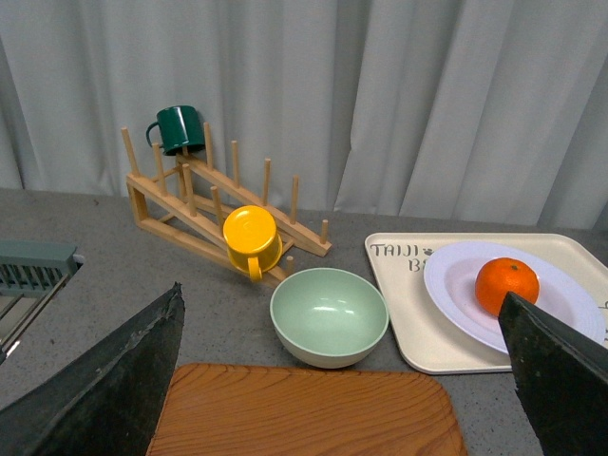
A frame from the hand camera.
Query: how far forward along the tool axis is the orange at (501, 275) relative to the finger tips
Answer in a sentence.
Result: The axial distance from the jaws to the orange at (501, 275) is 0.306 m.
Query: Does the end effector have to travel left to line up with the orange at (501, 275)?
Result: no
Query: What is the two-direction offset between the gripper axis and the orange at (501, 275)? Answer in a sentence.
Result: The sideways and vertical offset from the gripper's axis to the orange at (501, 275) is 0.239 m right and 0.217 m down.
